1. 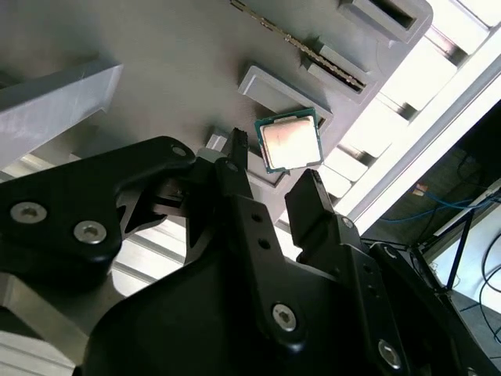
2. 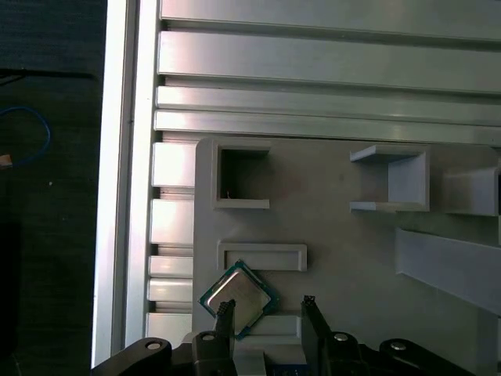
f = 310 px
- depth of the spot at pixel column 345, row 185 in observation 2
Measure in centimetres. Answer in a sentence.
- The spot at pixel column 345, row 185 in observation 2 sits about 21.4 cm away.
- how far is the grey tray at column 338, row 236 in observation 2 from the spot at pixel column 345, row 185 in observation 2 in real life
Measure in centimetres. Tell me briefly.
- Somewhere around 3.6 cm.
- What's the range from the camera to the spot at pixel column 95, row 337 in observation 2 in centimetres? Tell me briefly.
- 21.2 cm or so.
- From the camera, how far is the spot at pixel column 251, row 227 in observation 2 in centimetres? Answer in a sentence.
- I'd estimate 21.0 cm.
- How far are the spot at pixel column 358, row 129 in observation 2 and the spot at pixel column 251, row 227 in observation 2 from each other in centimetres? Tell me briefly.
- Approximately 10.3 cm.
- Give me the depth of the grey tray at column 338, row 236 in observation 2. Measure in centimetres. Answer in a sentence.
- It's about 21.3 cm away.
